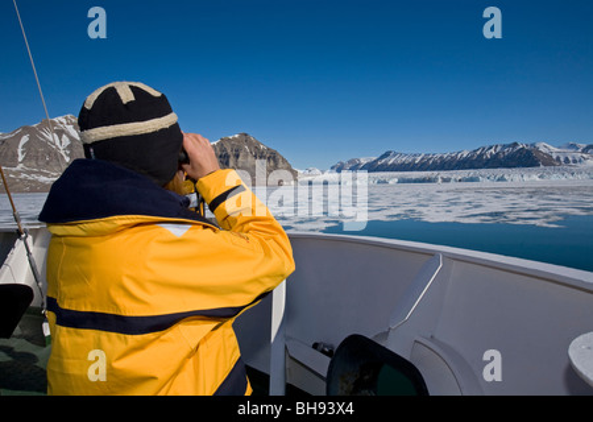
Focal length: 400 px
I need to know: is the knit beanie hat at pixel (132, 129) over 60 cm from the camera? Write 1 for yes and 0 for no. 1
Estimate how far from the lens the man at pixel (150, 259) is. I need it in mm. 870 mm
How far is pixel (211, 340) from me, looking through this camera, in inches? 41.3 in
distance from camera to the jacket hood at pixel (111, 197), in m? 0.863 m
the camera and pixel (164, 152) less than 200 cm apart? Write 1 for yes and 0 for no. 1
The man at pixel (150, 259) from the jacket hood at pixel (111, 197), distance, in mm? 160 mm
